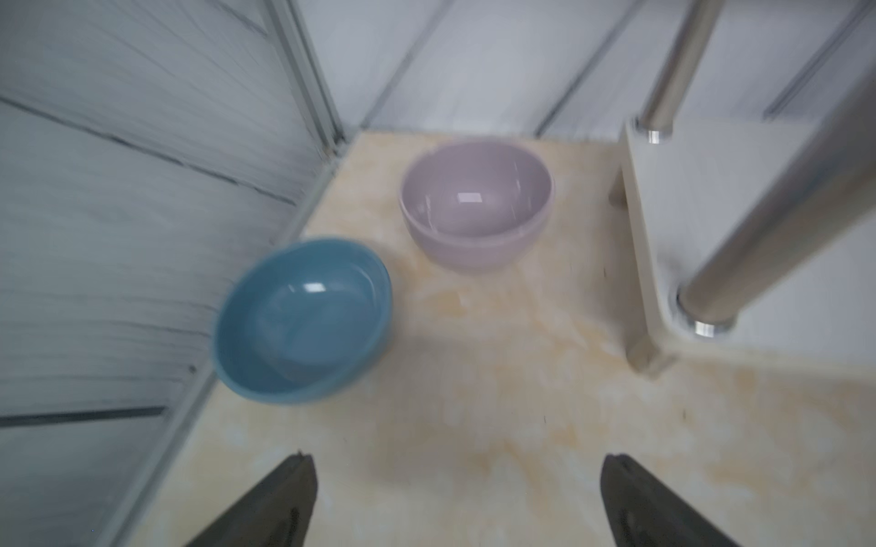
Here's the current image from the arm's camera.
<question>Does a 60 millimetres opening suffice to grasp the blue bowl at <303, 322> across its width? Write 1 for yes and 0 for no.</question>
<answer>0</answer>
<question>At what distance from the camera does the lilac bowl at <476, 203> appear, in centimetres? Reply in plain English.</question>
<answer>The distance between the lens and the lilac bowl at <476, 203> is 26.5 centimetres.</answer>
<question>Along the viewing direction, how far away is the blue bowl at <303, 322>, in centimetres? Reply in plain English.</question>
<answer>In camera coordinates, the blue bowl at <303, 322> has a depth of 23.0 centimetres.</answer>
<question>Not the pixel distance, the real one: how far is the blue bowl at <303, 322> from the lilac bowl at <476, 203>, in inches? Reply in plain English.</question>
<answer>The blue bowl at <303, 322> and the lilac bowl at <476, 203> are 6.6 inches apart.</answer>
